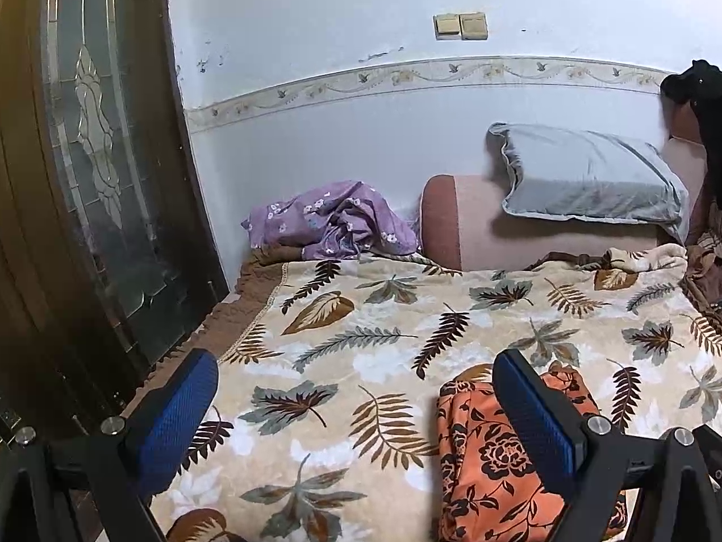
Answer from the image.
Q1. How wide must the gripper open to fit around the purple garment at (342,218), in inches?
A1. about 8 inches

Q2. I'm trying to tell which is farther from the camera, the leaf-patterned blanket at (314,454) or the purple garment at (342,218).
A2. the purple garment

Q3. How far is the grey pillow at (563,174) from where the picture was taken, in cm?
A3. about 74 centimetres

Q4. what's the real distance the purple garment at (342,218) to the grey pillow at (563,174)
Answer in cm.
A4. about 59 centimetres

